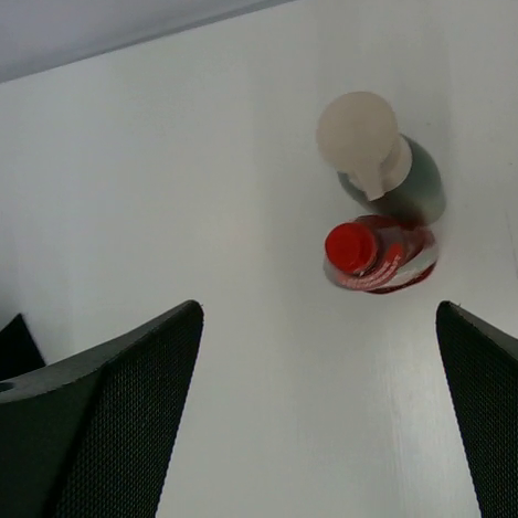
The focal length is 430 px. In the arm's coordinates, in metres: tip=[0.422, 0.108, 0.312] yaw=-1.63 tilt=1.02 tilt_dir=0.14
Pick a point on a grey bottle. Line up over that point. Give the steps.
Grey bottle: pixel (420, 189)
Where the gripper would land: (417, 300)
Error right in the picture ≈ 0.018 m
Error up in the picture ≈ 0.082 m
Picture right, in the arm's axes = (cos(yaw), sin(yaw)) = (cos(-1.63), sin(-1.63)) = (-0.059, -0.998)
Picture up, in the arm's axes = (-sin(yaw), cos(yaw)) = (0.998, -0.059)
Move = error right * picture right + error up * picture up = 0.018 * (-0.059, -0.998) + 0.082 * (0.998, -0.059) = (0.081, -0.023) m
Goal = tip + move = (0.422, 0.108) + (0.081, -0.023) = (0.503, 0.085) m
Distance to move = sqrt(0.081^2 + (-0.023)^2) = 0.084 m
Lined up already (within 0.02 m)? 0.084 >= 0.02, so no
